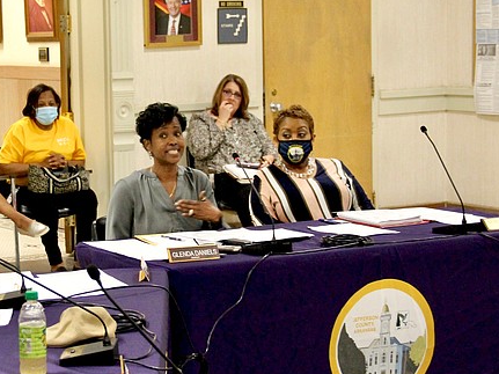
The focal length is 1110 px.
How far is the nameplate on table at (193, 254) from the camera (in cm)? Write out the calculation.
Edges: (167, 256), (219, 252)
Real size across the line of sight ≈ 16.4 cm
Size in pixels = √((219 - 167)² + (256 - 252)²) = 52 px
Depth = focal length × real size / size in pixels = 1110 × 16.4 / 52 = 350.1 cm
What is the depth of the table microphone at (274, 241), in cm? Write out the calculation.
Edges: (250, 165), (256, 251)
Real size across the line of sight ≈ 27.9 cm
Size in pixels = √((256 - 250)² + (251 - 165)²) = 86 px
Depth = focal length × real size / size in pixels = 1110 × 27.9 / 86 = 360.1 cm
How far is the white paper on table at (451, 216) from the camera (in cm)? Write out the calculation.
Edges: (418, 210), (484, 218)
Real size across the line of sight ≈ 25.2 cm
Size in pixels = √((484 - 418)² + (218 - 210)²) = 66 px
Depth = focal length × real size / size in pixels = 1110 × 25.2 / 66 = 423.8 cm
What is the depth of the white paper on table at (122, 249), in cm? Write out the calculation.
Edges: (94, 241), (166, 259)
Real size across the line of sight ≈ 24.7 cm
Size in pixels = √((166 - 94)² + (259 - 241)²) = 74 px
Depth = focal length × real size / size in pixels = 1110 × 24.7 / 74 = 370.5 cm
